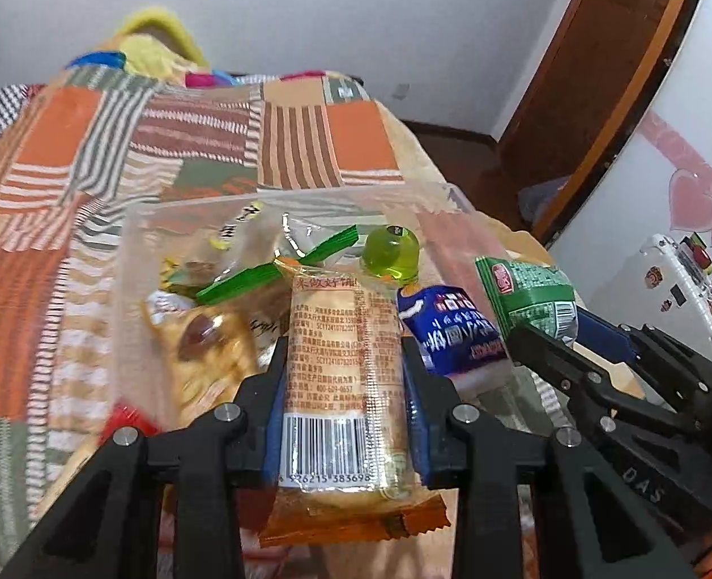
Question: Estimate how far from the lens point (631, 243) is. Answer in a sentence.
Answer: The distance from the camera to point (631, 243) is 91.0 cm.

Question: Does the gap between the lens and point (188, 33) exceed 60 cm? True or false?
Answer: true

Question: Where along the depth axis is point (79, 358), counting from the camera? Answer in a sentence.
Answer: Seen from the camera, point (79, 358) lies at a depth of 17.9 cm.

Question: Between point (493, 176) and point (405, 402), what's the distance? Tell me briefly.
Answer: Straight-line distance, point (493, 176) to point (405, 402): 206.1 cm.

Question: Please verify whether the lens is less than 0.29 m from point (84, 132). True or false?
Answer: false

